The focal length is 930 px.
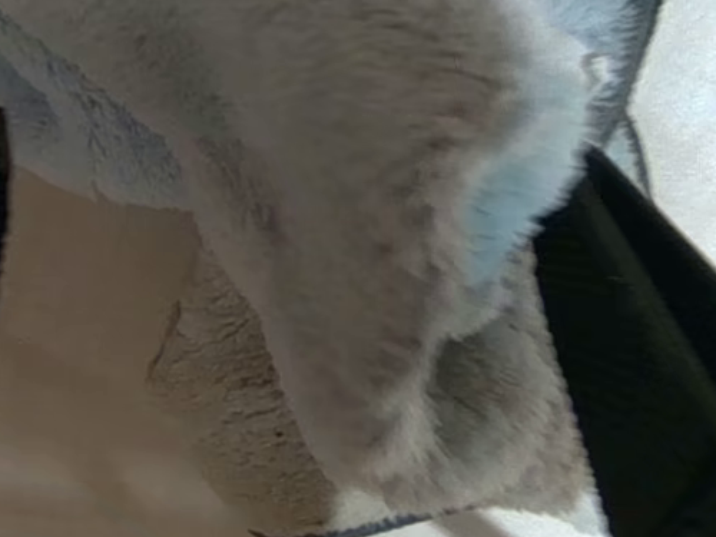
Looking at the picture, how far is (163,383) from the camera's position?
19.3cm

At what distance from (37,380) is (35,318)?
0.015 metres

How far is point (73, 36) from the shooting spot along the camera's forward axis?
0.118m

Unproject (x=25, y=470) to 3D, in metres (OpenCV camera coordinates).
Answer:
(-0.078, 0.048, 0.213)

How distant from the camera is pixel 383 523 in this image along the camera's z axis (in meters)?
0.207

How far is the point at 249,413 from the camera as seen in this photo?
0.590ft

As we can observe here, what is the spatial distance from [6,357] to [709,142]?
15.0 centimetres

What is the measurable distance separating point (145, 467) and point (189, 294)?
50 millimetres

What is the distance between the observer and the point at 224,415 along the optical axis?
0.181 m

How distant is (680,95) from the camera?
0.573ft

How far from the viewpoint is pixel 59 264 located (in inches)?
7.74

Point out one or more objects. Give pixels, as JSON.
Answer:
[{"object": "cloth", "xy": [268, 15]}]

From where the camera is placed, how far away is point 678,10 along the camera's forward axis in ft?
0.558

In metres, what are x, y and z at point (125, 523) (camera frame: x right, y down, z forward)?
(-0.054, 0.059, 0.214)
